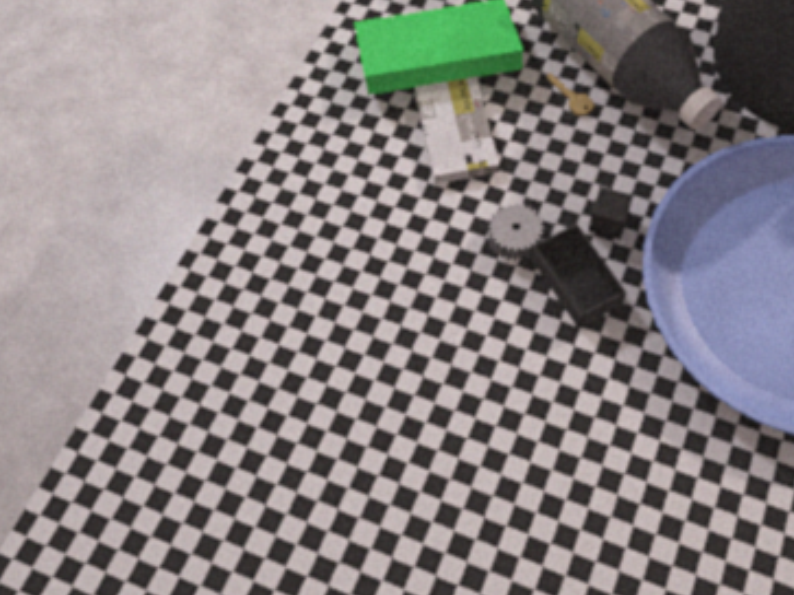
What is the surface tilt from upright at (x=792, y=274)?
90 degrees
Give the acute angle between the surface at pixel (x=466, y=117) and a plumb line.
90 degrees
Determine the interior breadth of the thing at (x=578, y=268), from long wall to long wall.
3.5 centimeters
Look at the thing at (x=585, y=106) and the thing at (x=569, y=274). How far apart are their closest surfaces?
11.3 centimeters
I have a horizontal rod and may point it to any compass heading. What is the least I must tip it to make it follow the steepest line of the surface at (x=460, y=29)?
9 degrees
